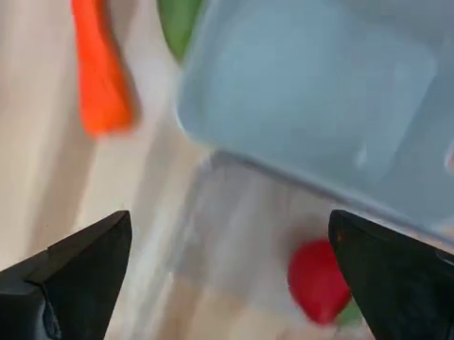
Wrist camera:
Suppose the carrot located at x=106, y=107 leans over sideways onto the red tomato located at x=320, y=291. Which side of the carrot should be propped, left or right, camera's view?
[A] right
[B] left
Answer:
A
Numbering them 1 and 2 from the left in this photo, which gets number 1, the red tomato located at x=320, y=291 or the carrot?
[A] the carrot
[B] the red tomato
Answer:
A
